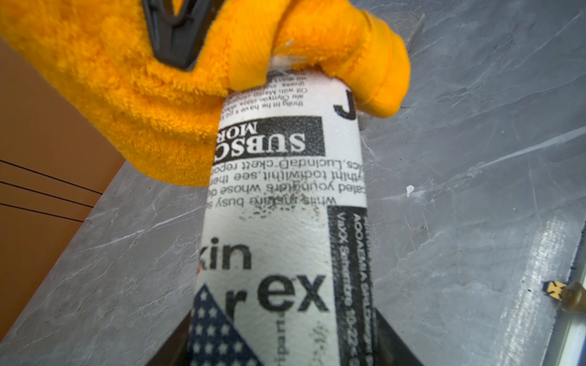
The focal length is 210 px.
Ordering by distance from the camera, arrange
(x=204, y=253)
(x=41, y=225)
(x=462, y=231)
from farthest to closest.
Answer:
(x=41, y=225) → (x=462, y=231) → (x=204, y=253)

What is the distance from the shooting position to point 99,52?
0.260 feet

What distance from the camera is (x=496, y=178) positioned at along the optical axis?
0.712 feet

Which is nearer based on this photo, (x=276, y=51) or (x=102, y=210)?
(x=276, y=51)

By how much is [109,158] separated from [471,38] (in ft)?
2.33

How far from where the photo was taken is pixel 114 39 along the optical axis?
0.08m

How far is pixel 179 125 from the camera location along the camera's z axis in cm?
9.5

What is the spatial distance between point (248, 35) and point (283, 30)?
0.01m

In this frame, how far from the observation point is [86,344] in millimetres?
336

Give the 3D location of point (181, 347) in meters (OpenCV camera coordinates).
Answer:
(-0.038, 0.052, 0.070)

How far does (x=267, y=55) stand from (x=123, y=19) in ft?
0.18

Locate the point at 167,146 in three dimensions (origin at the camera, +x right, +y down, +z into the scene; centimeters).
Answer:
(-6.6, -1.8, 10.9)

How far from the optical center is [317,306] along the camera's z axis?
58 mm

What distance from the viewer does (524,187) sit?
20.7cm

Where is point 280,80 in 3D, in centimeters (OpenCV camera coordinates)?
(-0.5, -3.9, 8.6)

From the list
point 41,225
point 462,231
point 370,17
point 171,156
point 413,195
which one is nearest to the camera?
point 370,17

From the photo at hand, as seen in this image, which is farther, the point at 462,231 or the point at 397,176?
the point at 397,176

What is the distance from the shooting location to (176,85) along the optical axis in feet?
0.27

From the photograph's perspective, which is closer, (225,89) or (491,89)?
(225,89)

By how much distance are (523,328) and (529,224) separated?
8.1 centimetres

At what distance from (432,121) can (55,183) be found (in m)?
0.70

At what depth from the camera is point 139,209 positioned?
0.41 m

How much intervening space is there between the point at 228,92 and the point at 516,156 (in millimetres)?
281
